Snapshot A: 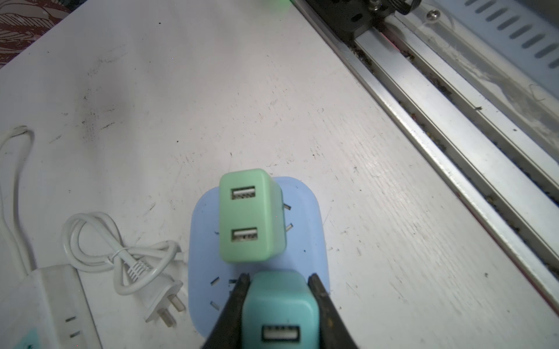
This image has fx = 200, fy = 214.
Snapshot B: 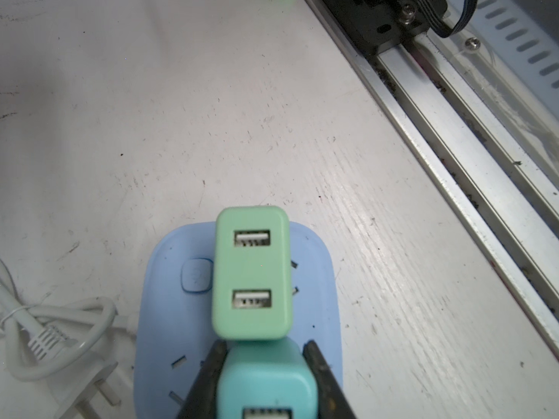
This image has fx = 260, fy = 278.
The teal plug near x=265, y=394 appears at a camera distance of 67 mm.
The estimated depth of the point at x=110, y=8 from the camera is 216 mm.
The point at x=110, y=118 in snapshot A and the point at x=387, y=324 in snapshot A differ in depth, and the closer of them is the point at x=387, y=324 in snapshot A.
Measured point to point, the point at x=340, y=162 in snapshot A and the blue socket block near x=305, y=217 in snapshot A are 60 mm apart.
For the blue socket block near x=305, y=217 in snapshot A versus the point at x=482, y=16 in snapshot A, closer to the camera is the blue socket block near x=305, y=217 in snapshot A.
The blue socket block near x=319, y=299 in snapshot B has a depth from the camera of 125 mm.
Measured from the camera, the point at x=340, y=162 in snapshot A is 164 mm away.
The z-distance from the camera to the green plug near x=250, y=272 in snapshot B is 83 mm.
